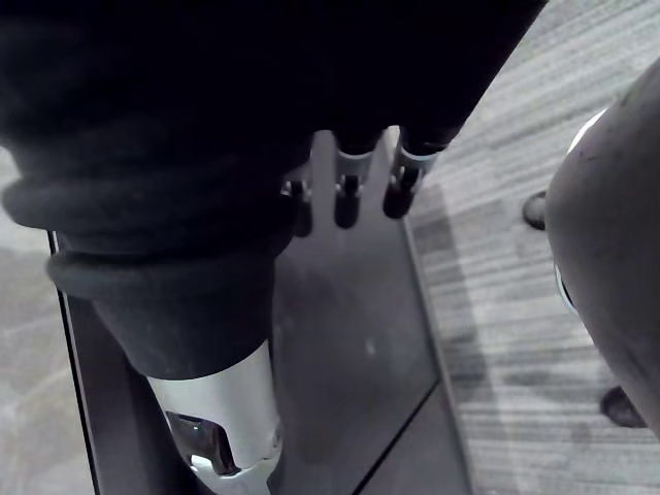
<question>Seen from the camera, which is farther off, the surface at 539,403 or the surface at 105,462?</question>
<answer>the surface at 539,403</answer>
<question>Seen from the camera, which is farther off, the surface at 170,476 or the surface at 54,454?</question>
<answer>the surface at 170,476</answer>
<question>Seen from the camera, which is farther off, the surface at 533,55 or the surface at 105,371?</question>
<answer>the surface at 533,55</answer>
